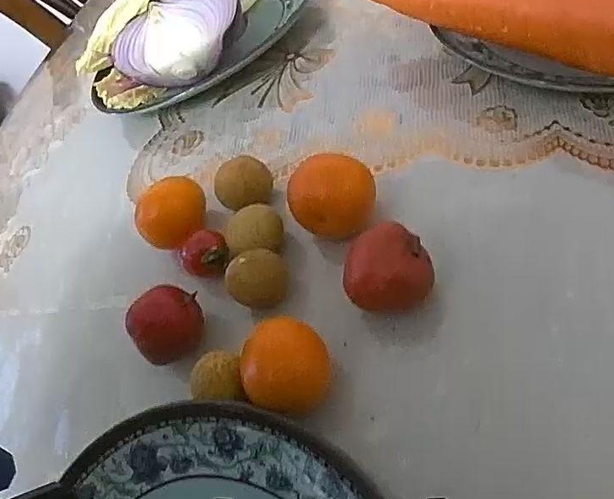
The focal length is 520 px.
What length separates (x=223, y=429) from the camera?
0.577 ft

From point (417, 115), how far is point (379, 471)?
16.9cm

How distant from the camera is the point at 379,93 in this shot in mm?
266

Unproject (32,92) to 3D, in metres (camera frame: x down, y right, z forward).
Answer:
(-0.184, -0.288, 0.485)

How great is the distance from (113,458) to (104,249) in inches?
5.20

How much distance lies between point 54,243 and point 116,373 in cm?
12.5

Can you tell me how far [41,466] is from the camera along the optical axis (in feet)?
0.721

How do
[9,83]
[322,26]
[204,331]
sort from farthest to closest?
1. [9,83]
2. [322,26]
3. [204,331]

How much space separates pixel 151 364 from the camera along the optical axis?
225 mm

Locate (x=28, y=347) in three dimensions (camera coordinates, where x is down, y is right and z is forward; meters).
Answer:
(0.048, -0.163, 0.268)

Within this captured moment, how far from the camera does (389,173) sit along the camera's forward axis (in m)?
0.233

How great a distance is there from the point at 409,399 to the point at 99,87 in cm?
29.7

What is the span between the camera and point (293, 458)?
0.162 m

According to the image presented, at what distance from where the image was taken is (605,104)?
21.5 cm

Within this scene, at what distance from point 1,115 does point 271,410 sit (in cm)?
187.9

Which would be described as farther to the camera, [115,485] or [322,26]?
[322,26]

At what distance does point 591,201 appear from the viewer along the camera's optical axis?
0.625 feet

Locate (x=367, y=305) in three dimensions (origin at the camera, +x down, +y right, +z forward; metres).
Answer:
(0.020, 0.021, 0.181)

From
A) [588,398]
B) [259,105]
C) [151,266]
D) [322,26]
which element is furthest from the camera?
[322,26]

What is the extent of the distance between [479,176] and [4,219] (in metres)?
0.339

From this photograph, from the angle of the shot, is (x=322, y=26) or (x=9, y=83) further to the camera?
(x=9, y=83)

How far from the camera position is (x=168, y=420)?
0.182 m

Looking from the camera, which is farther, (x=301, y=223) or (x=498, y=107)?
(x=498, y=107)
